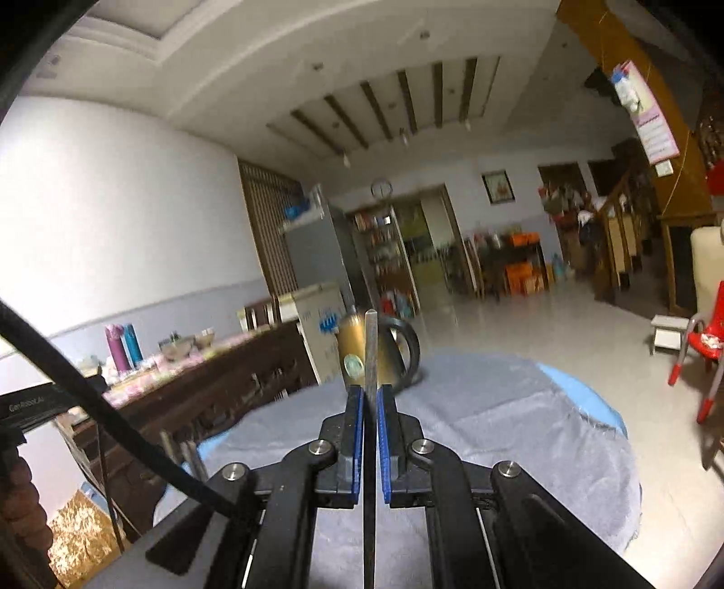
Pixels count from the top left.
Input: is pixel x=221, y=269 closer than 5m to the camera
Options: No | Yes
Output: Yes
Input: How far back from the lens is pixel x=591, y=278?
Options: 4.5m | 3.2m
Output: 3.2m
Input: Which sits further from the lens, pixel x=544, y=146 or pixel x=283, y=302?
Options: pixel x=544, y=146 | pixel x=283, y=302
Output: pixel x=544, y=146
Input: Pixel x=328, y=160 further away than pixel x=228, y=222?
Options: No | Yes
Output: Yes
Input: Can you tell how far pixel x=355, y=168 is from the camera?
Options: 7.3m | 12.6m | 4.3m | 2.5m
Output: 4.3m
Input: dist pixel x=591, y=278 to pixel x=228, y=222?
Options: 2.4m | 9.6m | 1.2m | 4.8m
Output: 4.8m
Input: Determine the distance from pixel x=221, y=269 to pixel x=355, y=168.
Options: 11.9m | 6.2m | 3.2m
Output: 3.2m
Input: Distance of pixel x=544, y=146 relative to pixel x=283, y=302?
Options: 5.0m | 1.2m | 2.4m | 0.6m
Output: 5.0m
